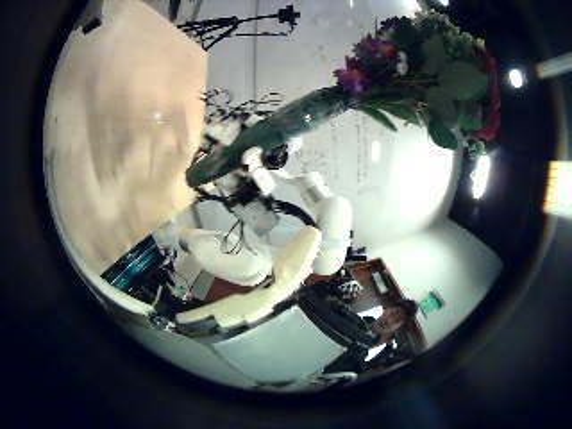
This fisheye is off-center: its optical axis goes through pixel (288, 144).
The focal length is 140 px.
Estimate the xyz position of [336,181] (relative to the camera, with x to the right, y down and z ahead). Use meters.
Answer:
(0.430, 0.322, 1.132)

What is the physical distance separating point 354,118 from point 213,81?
1.355 m

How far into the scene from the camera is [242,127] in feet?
0.597

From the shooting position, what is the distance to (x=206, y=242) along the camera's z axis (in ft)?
0.982

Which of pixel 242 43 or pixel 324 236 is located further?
pixel 242 43

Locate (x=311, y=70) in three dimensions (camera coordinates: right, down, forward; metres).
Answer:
(0.205, -0.639, 1.065)

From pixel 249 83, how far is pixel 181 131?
2.692ft

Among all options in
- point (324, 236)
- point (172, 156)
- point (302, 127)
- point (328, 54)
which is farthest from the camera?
point (328, 54)

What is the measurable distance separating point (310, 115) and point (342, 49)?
4.219 ft

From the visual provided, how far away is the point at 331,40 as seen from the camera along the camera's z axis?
1.005 m

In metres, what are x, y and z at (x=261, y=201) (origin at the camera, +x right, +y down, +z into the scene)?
(-0.038, 0.082, 0.188)

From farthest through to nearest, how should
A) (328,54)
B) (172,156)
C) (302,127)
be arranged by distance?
1. (328,54)
2. (172,156)
3. (302,127)

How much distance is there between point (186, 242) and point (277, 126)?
48.6cm

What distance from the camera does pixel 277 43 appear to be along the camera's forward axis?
106.3cm

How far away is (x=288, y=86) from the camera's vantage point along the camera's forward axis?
1104 millimetres

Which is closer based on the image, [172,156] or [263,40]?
[172,156]

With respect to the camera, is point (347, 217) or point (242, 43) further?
point (242, 43)

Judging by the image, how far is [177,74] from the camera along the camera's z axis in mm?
428

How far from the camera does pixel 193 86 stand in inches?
21.77

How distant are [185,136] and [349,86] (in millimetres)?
646

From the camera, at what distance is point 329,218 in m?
0.307

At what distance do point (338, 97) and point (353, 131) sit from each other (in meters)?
1.074

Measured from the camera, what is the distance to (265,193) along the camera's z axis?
0.169m
